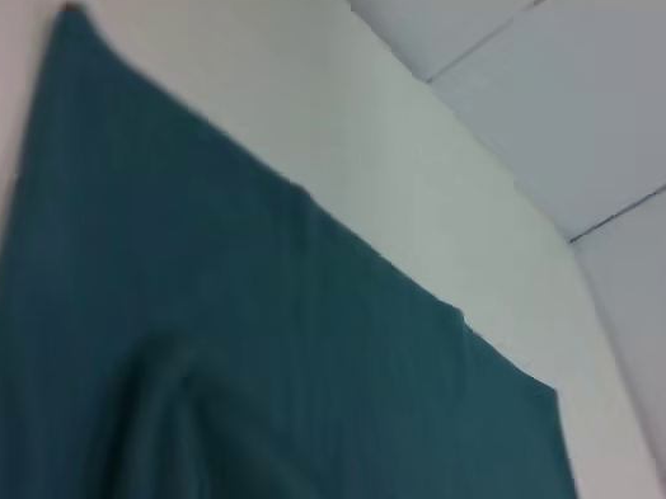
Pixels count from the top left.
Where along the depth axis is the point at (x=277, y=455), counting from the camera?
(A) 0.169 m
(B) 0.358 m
(B)
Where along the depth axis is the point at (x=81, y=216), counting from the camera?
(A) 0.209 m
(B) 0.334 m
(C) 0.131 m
(B)
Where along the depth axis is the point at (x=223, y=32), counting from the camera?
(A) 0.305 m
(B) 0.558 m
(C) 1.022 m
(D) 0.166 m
(B)
